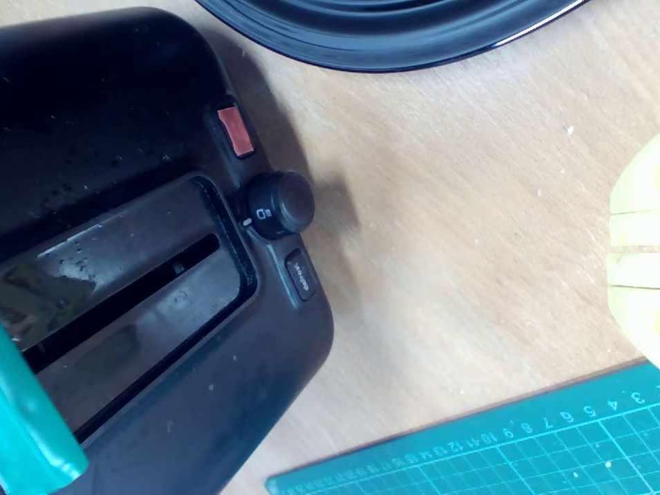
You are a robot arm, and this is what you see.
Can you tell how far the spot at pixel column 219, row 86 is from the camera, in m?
0.271

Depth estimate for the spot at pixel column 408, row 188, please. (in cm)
30.9

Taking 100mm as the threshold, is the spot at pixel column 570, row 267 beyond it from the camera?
Yes.

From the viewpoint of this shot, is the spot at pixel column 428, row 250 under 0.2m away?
No.

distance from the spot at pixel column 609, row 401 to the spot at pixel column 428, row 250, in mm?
136

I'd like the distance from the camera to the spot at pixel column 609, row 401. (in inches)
11.8

